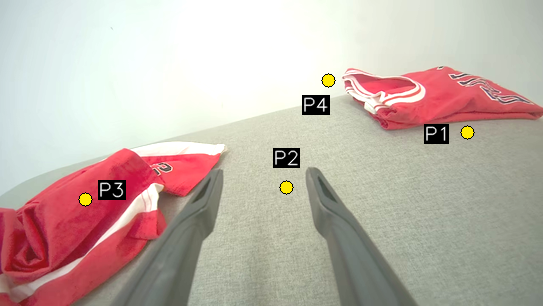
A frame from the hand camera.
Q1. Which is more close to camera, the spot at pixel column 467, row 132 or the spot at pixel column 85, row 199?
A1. The spot at pixel column 85, row 199.

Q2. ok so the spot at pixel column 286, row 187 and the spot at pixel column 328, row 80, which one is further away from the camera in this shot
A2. That would be the spot at pixel column 328, row 80.

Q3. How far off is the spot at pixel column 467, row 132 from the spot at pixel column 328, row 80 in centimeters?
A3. Looks like 38.7cm.

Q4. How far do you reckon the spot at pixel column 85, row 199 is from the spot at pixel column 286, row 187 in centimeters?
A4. My estimate is 19.4cm.

